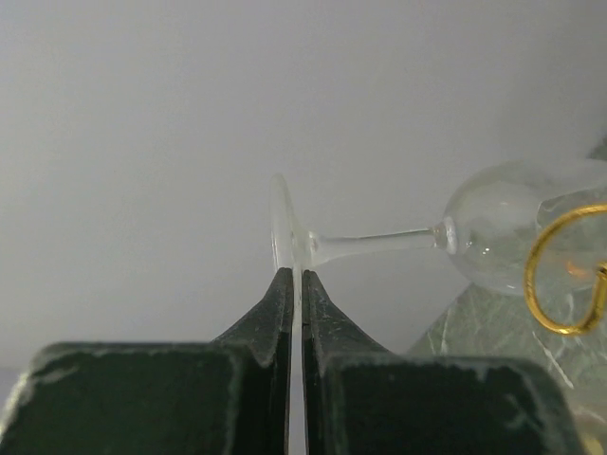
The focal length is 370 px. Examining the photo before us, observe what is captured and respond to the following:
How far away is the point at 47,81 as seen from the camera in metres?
0.313

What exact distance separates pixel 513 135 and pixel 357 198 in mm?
193

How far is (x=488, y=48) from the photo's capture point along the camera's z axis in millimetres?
353

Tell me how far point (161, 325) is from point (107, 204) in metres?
0.213

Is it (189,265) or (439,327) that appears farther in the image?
(439,327)

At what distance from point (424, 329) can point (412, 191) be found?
315 millimetres

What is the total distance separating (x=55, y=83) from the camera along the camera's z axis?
31.5 centimetres

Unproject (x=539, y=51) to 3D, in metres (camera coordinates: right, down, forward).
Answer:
(0.234, -0.177, 0.363)

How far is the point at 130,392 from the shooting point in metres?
0.031

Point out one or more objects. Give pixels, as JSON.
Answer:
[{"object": "clear wine glass", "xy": [493, 227]}]

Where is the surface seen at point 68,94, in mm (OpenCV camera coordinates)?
(-205, -119, 322)

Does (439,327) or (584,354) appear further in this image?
(439,327)

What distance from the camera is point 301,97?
1.163 feet

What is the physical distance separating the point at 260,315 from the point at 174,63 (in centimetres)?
29.7

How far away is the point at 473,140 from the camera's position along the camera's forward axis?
42.0 centimetres

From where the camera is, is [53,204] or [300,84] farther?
[53,204]

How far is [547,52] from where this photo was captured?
36.5 cm

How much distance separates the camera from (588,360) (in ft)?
1.362
